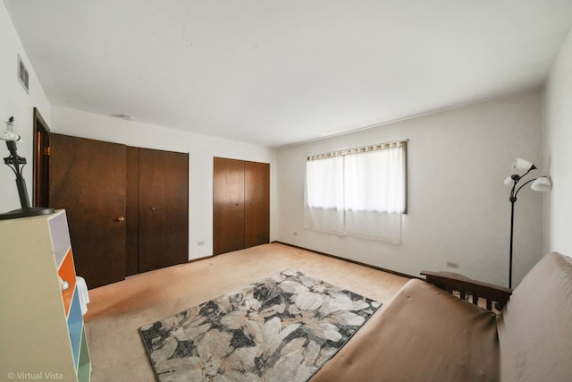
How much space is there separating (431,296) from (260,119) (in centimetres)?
290

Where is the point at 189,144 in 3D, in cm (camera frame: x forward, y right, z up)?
(379, -180, 87)

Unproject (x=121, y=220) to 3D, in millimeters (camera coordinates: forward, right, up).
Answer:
(2951, -2411, -431)

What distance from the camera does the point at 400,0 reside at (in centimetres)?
119

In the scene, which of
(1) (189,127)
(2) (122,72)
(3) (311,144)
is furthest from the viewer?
(3) (311,144)

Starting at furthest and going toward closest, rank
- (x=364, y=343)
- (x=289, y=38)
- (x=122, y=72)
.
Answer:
1. (x=122, y=72)
2. (x=289, y=38)
3. (x=364, y=343)

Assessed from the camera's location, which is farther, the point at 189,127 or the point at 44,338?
the point at 189,127

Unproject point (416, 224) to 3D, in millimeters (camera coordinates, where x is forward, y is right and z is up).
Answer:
(3031, 1953, -497)

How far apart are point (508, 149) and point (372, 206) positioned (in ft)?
5.72

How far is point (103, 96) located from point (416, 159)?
165 inches

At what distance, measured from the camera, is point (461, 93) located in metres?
2.29

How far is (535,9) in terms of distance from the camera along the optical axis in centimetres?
125

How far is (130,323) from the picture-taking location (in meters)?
2.01

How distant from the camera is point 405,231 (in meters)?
3.13

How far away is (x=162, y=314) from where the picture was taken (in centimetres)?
215

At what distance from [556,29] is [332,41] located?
1.53 m

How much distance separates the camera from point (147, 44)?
155 cm

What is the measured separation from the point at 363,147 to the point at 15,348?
12.9 feet

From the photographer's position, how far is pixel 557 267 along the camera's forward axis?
43.1 inches

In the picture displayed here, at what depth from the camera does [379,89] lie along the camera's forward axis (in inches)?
86.7

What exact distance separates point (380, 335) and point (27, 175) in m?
3.15

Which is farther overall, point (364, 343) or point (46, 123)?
point (46, 123)

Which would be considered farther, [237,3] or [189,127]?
[189,127]
